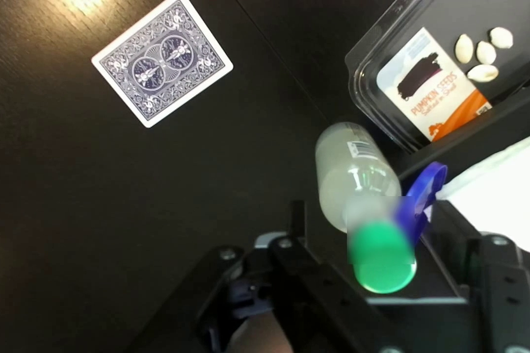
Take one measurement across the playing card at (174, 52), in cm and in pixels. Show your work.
True span ≈ 8.9 cm
Endpoints: (118, 94), (208, 28)
Apparent span = √((208 - 118)² + (94 - 28)²) = 112 px
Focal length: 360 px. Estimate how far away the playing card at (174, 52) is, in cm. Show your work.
Distance from the camera = focal length · true span / apparent span = 360 · 8.9 / 112 = 28.6 cm
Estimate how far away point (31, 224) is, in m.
0.334
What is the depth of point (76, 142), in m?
0.301
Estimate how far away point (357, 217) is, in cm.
16.2
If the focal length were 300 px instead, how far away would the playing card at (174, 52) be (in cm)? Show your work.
Distance from the camera = focal length · true span / apparent span = 300 · 8.9 / 112 = 23.8 cm
